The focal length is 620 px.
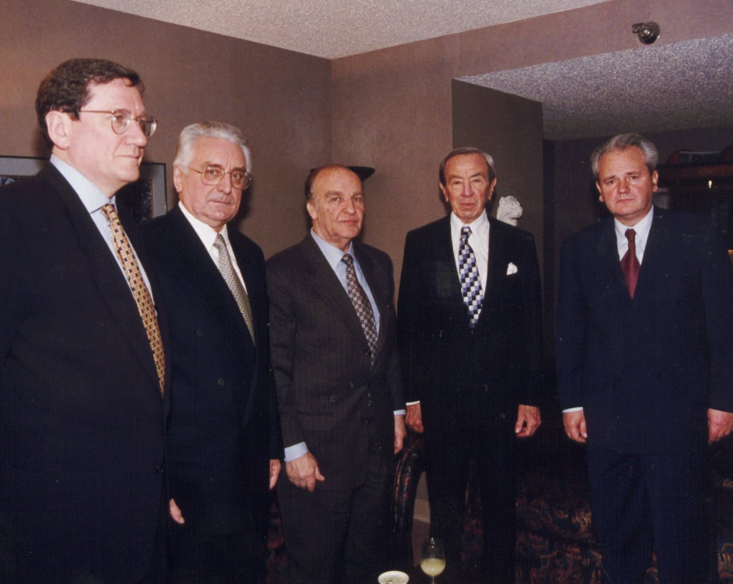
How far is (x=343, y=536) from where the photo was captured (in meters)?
2.53

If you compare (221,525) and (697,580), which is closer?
(221,525)

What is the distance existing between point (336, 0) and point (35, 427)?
2.53 metres

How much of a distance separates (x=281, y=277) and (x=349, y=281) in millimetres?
297

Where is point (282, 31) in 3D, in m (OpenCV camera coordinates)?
(-0.50, -1.54, 3.66)

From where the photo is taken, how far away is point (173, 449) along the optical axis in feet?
6.57

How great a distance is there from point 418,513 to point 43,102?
340 cm

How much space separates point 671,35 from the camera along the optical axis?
3145mm

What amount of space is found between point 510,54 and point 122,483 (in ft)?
10.4

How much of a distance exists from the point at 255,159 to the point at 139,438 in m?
2.68

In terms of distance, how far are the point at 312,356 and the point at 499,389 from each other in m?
0.84

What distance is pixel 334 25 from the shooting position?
11.7ft

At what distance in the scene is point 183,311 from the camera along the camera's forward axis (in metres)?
1.99

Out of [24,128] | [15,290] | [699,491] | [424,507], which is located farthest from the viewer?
[424,507]

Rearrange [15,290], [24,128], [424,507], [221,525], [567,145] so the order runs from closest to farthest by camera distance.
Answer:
1. [15,290]
2. [221,525]
3. [24,128]
4. [424,507]
5. [567,145]

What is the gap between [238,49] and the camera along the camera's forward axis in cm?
382

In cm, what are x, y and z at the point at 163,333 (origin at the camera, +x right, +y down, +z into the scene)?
(-58, 12, 176)

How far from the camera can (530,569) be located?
3219mm

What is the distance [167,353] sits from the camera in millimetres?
1764

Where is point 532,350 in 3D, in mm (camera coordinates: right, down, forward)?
(733, 260, 2777)

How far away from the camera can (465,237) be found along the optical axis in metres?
2.86

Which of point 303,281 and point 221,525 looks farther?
point 303,281

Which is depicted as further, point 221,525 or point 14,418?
point 221,525
